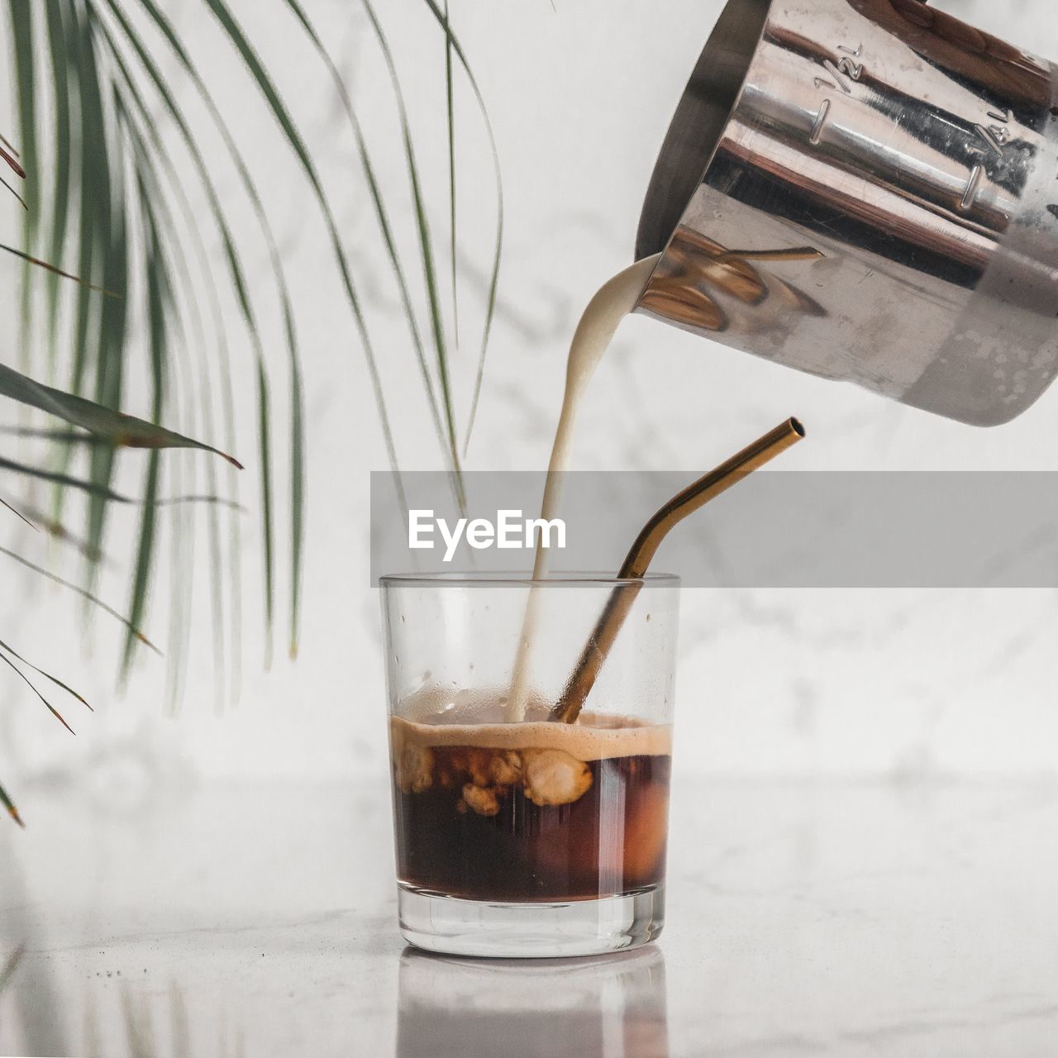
1. please estimate depth for the glass rim located at column 522, row 579
53 centimetres
2. Say the depth of the coffee foam located at column 527, row 734.
51 centimetres
3. How far is the clear glass tumbler located at column 524, row 770 from me, looking through this camera?
51 centimetres
